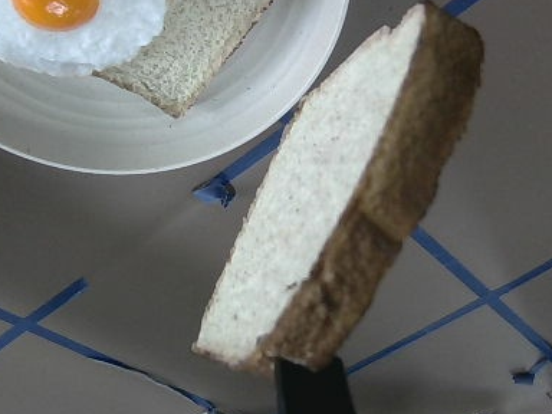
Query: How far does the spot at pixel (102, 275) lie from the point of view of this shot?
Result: 17.1 in
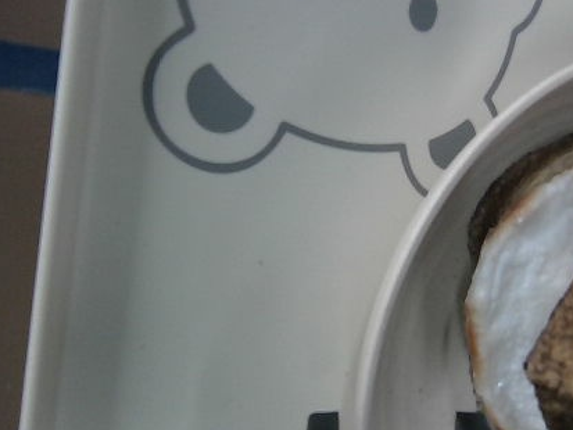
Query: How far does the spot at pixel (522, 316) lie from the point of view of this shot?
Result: 6.6 in
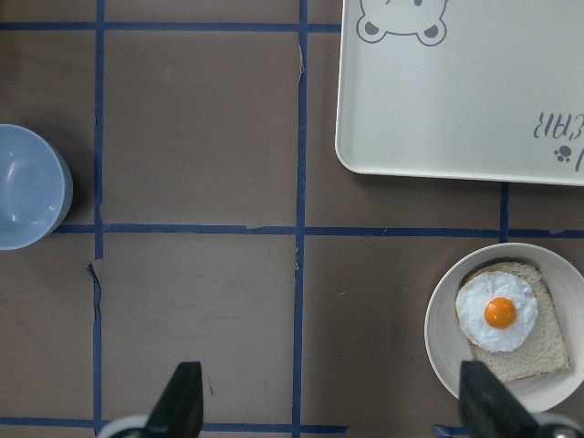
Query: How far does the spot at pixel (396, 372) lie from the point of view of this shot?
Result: 19.9 in
